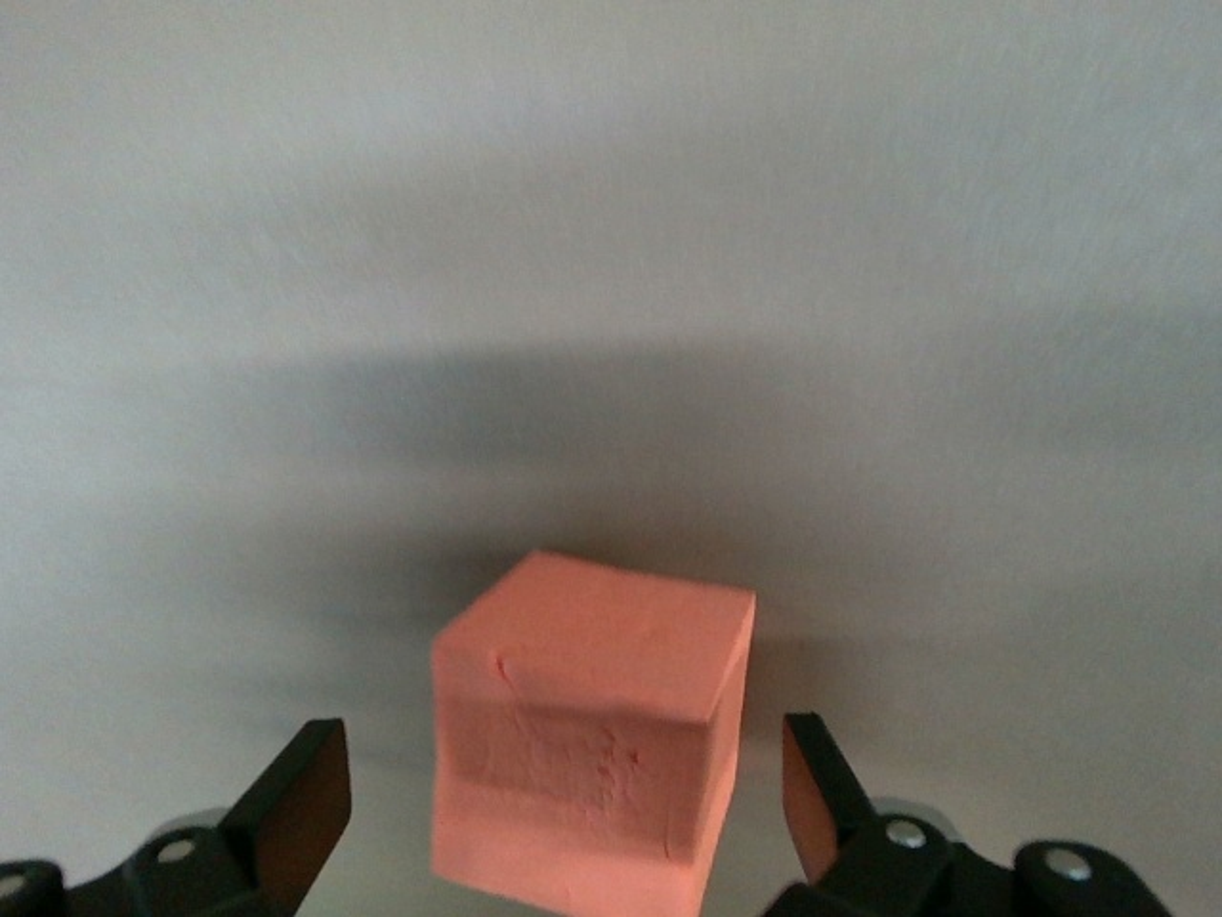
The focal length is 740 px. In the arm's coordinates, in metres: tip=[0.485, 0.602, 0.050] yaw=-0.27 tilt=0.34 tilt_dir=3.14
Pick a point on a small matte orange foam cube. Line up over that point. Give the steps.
Small matte orange foam cube: pixel (587, 679)
Going straight down, the gripper lands at: (567, 730)
Offset right in the picture ≈ 0.009 m
Offset up in the picture ≈ 0.019 m
Picture right, in the arm's axes = (cos(yaw), sin(yaw)) = (cos(-0.27), sin(-0.27)) = (0.964, -0.267)
Picture up, in the arm's axes = (-sin(yaw), cos(yaw)) = (0.267, 0.964)
Move = offset right * picture right + offset up * picture up = 0.009 * (0.964, -0.267) + 0.019 * (0.267, 0.964) = (0.014, 0.016) m
Target = tip + move = (0.485, 0.602) + (0.014, 0.016) = (0.499, 0.618) m
Length of the move = sqrt(0.014^2 + 0.016^2) = 0.021 m
Lined up to begin with (within 0.02 m)? 0.021 >= 0.02, so no
